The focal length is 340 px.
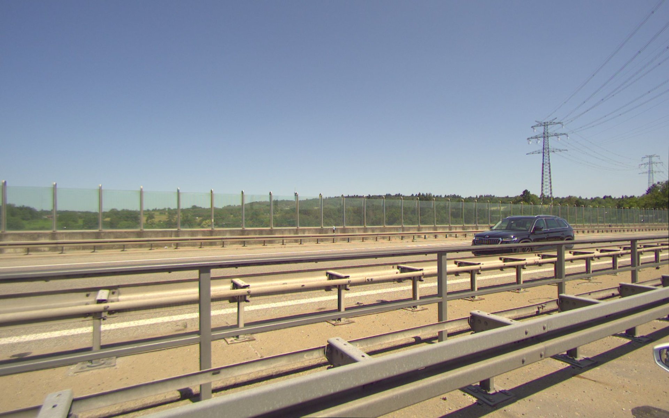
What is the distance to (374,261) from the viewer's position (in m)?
12.2

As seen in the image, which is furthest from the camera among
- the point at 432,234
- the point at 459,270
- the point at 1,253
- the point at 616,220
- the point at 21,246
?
the point at 616,220

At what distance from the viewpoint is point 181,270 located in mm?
10384

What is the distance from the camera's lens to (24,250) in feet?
56.6

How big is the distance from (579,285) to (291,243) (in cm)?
1810

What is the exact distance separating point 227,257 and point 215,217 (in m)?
8.99

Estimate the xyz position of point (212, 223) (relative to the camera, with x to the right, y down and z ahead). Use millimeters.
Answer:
(-8068, 715, 22252)

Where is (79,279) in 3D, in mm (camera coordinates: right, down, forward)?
(-6670, 1691, 8905)

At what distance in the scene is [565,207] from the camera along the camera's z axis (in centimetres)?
4473

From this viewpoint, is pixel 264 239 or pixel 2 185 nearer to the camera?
pixel 2 185

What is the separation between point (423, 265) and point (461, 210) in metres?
31.3

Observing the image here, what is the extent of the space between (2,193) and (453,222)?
32.8 metres

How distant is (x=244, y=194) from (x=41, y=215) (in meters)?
10.7

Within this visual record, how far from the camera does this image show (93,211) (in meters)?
19.1

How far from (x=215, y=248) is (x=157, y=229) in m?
4.13

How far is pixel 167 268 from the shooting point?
1089 cm

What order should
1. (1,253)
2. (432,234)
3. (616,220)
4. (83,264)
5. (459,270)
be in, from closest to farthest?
1. (459,270)
2. (83,264)
3. (1,253)
4. (432,234)
5. (616,220)

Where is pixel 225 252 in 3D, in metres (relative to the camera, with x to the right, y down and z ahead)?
(-5.61, 1.96, 17.29)

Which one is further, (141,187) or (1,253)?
(141,187)

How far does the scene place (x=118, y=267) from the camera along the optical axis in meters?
11.2

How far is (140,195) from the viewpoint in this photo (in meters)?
20.2

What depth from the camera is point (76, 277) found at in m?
9.09
